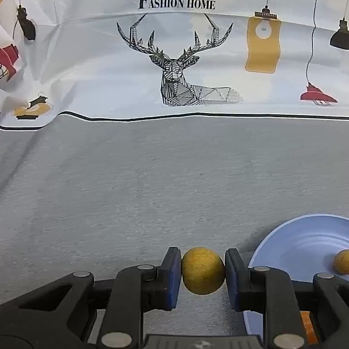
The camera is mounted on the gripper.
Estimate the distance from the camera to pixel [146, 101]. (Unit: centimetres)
42.7 cm
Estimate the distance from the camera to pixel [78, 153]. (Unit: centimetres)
34.2 cm
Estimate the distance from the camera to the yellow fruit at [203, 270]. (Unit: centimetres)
13.0 cm
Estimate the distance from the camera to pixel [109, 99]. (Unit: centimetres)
41.7 cm
